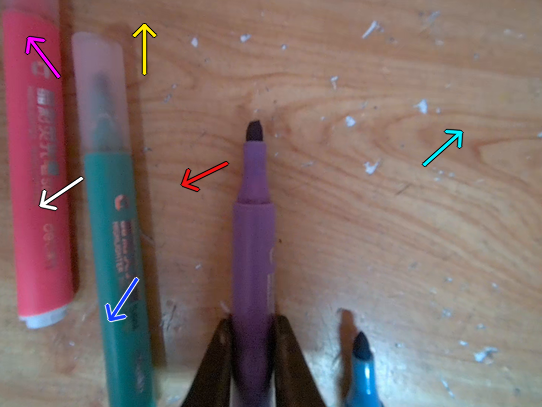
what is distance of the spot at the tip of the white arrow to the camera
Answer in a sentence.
The spot at the tip of the white arrow appears at a camera distance of 7.9 cm.
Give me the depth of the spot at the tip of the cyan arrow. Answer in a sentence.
From where the picture was taken, the spot at the tip of the cyan arrow is about 10.0 cm away.
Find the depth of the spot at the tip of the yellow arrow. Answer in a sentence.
The spot at the tip of the yellow arrow has a depth from the camera of 8.6 cm.
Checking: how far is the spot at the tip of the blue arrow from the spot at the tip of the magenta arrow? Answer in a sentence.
In the real scene, the spot at the tip of the blue arrow and the spot at the tip of the magenta arrow are separated by 9.3 cm, point to point.
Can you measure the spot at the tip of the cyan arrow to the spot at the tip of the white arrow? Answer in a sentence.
A string stretched from the spot at the tip of the cyan arrow to the spot at the tip of the white arrow would measure 15.2 cm.
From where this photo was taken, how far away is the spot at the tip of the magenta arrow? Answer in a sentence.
As far as I can tell, the spot at the tip of the magenta arrow is 7.3 cm from the camera.
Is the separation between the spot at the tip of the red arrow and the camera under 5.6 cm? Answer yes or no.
no
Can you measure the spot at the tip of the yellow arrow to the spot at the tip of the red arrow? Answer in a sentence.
Taking depth into account, the spot at the tip of the yellow arrow and the spot at the tip of the red arrow are 5.7 cm apart.
